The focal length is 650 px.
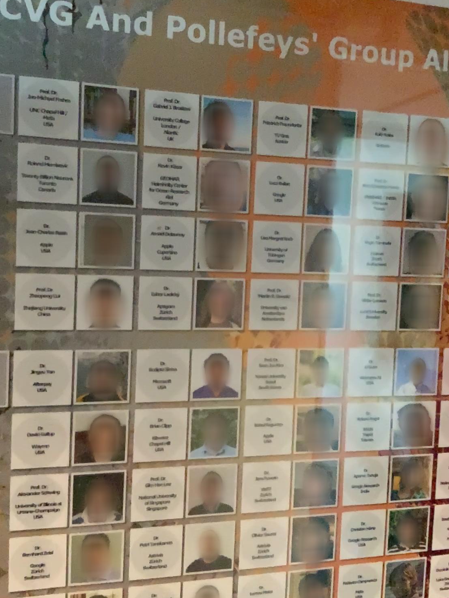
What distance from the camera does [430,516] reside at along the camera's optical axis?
3.27 feet

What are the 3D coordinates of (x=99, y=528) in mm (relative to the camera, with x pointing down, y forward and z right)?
(300, 868, -164)

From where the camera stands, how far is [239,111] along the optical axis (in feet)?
2.82

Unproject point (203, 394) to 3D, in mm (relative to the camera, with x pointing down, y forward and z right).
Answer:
(129, 887, -29)

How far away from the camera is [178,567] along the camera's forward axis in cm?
91

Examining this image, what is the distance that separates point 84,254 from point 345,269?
1.19 feet

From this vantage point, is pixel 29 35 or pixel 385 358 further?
pixel 385 358

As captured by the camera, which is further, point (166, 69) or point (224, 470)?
point (224, 470)

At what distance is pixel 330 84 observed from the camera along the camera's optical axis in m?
0.89

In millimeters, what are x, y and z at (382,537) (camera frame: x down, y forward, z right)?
(353, 979, 234)

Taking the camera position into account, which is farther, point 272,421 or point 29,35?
point 272,421

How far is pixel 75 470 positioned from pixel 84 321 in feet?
0.64

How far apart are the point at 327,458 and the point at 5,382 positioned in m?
0.46

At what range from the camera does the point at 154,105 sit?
0.83 meters

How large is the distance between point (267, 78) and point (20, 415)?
54cm

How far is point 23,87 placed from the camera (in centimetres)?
78

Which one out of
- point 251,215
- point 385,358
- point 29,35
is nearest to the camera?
point 29,35

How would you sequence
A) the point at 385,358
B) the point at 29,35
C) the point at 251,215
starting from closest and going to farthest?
the point at 29,35
the point at 251,215
the point at 385,358

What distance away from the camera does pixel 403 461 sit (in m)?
0.98

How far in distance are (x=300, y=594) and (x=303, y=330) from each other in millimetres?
385

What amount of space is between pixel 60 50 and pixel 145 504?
0.59 meters

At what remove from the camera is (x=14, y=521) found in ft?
2.76

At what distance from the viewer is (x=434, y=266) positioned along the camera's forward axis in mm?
959
